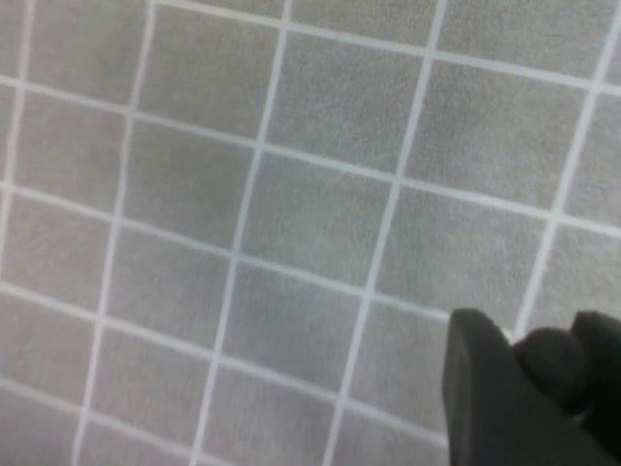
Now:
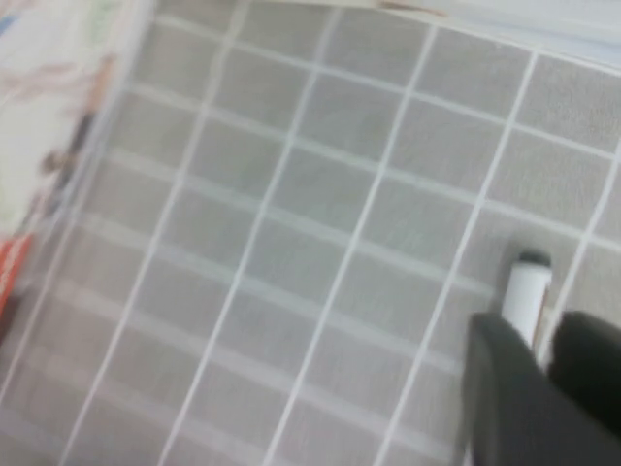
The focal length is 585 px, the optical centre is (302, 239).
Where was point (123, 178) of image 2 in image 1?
out of view
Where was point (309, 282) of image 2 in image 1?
[209, 214]
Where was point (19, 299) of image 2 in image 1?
out of view
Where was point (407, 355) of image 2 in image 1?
[352, 298]
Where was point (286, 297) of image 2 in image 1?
[184, 239]
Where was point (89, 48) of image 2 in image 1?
out of view
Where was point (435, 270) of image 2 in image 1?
[376, 177]
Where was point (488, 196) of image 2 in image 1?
[443, 52]
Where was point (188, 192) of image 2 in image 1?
[29, 110]
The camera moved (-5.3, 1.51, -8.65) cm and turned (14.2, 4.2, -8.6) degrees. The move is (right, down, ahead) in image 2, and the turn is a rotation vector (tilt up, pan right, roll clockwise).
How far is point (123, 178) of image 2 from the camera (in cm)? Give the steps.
Match in image 1: out of view, so can't triangulate
Depth by eye ≈ 30.9 cm
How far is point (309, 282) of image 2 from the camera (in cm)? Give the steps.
Match in image 1: (209, 214)
Lens distortion: small
Corrected for the turn = (209, 214) rotated by (-14.2, -4.2, 8.6) degrees = (156, 343)
Shift in x = 156 - 309 = -153 px
Pixels from centre = 156 - 302 = -146 px
Depth = (focal length * move right - pixels from centre * move ahead) / shift = (585 * (-5.3) - (-146) * (-8.65)) / (-153) = (-3100.5 - 1262.9) / (-153) = -4363.4 / (-153) = 28.5 cm
